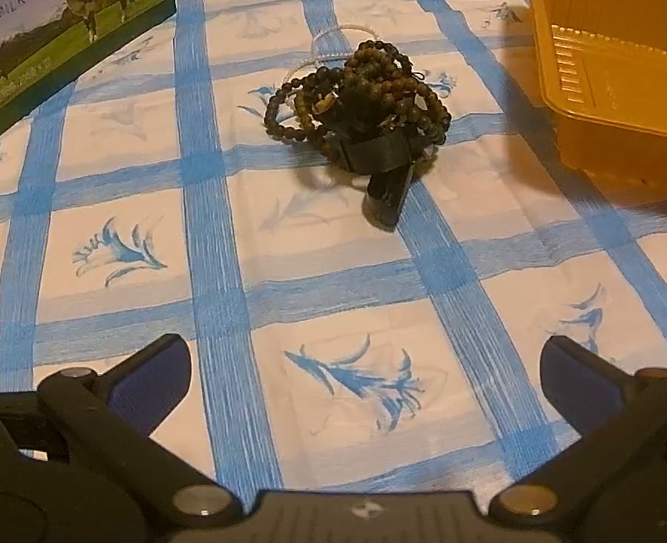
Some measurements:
[request] The spot at 420,139 and the spot at 591,414: which is further from the camera?
[reply] The spot at 420,139
[request] How far is the spot at 576,75 from the spot at 112,474?
[reply] About 45.1 cm
[request] Give me the depth of the spot at 112,474.
[reply] About 7.1 cm
[request] Taking the spot at 631,286 as the reference, how far behind it is the spot at 576,75 in depth?
[reply] About 13.0 cm
[request] How far off is the spot at 265,272 from whoever took this picture?
[reply] About 28.8 cm
[request] Depth reading at the spot at 27,471?
[reply] About 6.3 cm
